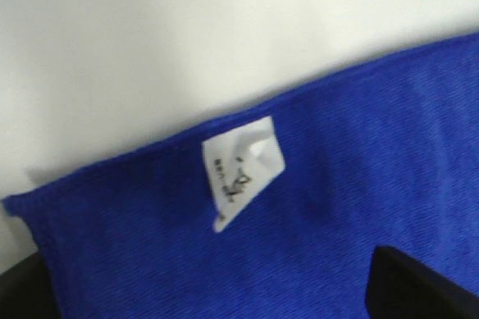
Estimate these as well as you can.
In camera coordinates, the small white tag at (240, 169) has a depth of twelve centimetres.
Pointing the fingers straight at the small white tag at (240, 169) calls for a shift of one centimetre right and three centimetres up.
